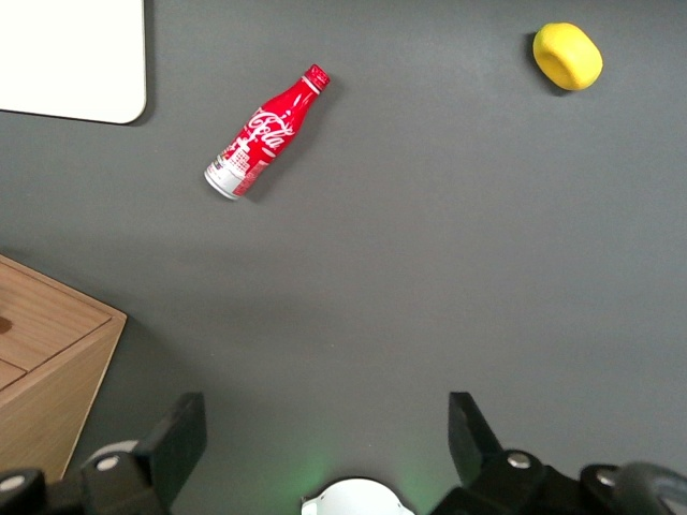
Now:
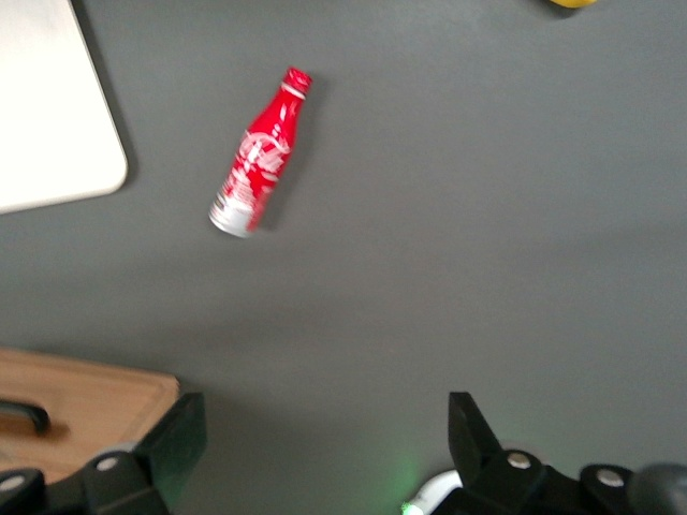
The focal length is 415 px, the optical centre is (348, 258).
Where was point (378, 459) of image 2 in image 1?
[291, 446]
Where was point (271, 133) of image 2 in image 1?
[281, 115]
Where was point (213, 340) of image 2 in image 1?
[172, 288]
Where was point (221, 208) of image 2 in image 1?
[217, 167]
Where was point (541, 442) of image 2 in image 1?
[445, 471]
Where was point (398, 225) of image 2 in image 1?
[370, 231]
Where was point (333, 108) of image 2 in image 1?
[341, 111]
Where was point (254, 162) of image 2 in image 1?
[258, 135]
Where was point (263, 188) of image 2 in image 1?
[260, 161]
